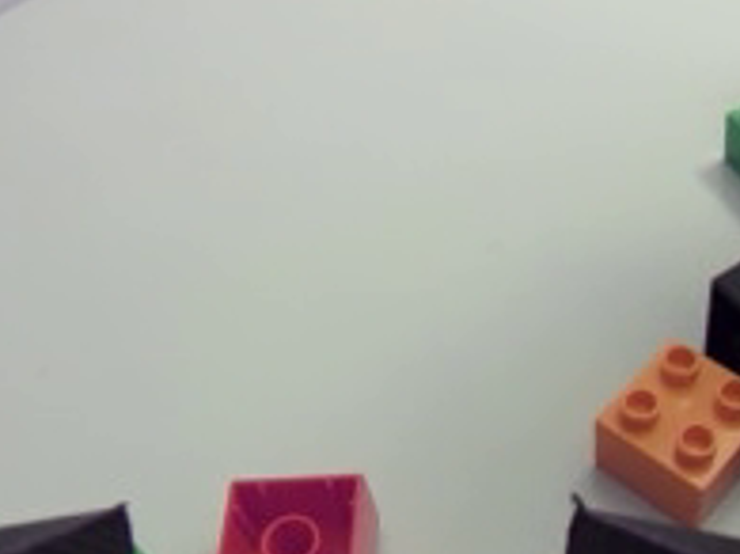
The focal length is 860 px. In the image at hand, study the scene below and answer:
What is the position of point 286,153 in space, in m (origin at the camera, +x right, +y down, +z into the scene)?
(-0.031, -0.047, 0.322)

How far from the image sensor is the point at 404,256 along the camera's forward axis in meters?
0.269

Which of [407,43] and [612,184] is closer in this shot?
[612,184]

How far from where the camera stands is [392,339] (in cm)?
24.5

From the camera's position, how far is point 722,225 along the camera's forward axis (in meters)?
0.249

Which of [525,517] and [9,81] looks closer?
[525,517]

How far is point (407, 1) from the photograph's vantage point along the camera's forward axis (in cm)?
39.2

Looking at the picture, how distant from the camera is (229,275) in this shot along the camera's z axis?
0.921 ft

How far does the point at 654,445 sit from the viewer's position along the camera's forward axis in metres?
0.181

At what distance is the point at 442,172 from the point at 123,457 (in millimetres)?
142

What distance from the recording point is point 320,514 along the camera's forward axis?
0.191m

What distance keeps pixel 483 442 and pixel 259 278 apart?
0.321ft

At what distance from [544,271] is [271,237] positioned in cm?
9.3

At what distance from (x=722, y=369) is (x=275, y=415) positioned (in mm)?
119

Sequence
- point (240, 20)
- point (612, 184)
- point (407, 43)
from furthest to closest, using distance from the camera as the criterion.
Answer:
point (240, 20) > point (407, 43) > point (612, 184)

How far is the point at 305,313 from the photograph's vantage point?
0.261 meters

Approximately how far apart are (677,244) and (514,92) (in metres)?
0.102

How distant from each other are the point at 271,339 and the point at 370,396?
0.040 m

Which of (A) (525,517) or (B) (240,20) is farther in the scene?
(B) (240,20)

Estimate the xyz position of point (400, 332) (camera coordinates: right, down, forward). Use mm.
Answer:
(9, 16, 248)

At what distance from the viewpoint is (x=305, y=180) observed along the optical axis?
1.012 ft

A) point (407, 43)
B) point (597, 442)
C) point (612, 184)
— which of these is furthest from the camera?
point (407, 43)

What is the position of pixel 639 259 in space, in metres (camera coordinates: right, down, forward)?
(0.080, -0.005, 0.247)
